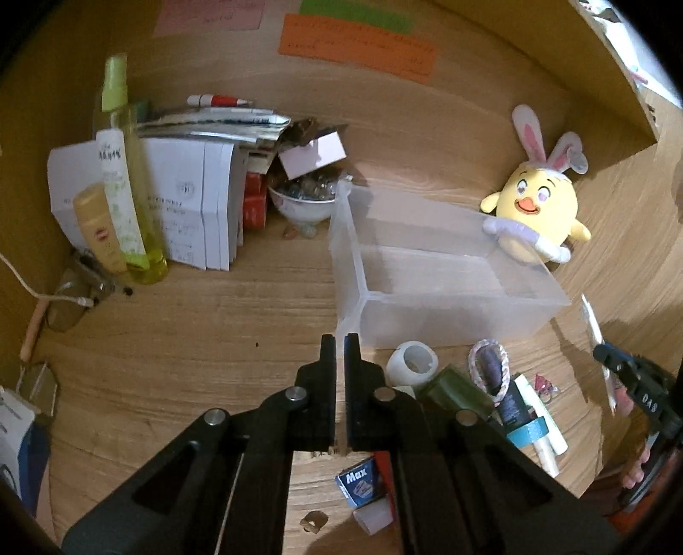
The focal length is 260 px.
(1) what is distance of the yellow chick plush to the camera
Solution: 32.3 cm
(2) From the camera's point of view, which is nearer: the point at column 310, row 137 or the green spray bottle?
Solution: The green spray bottle
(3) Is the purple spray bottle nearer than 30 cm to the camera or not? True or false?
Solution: No purple spray bottle in view
